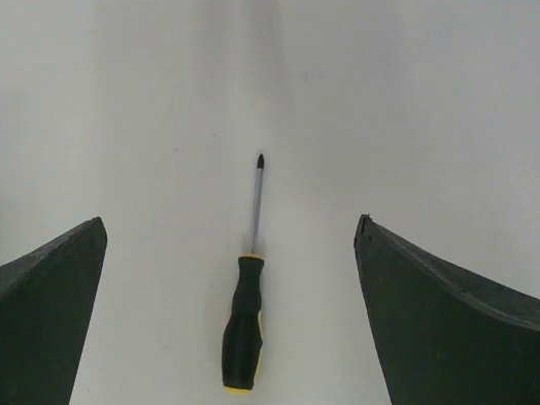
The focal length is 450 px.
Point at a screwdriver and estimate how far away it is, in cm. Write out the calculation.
Position in the image: (249, 272)
Edges: (237, 389), (263, 156)
Size in pixels = sqrt((263 - 237)^2 + (389 - 156)^2) = 234 px
Real size ≈ 15.5 cm
Distance from the camera = focal length * real size / size in pixels = 450 * 15.5 / 234 = 29.8 cm
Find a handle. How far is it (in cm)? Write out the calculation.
Position in the image: (243, 327)
Edges: (234, 390), (257, 255)
Size in pixels = sqrt((257 - 234)^2 + (390 - 255)^2) = 137 px
Real size ≈ 8.2 cm
Distance from the camera = focal length * real size / size in pixels = 450 * 8.2 / 137 = 26.9 cm
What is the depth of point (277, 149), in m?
0.325
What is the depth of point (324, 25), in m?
0.350
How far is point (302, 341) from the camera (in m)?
0.284
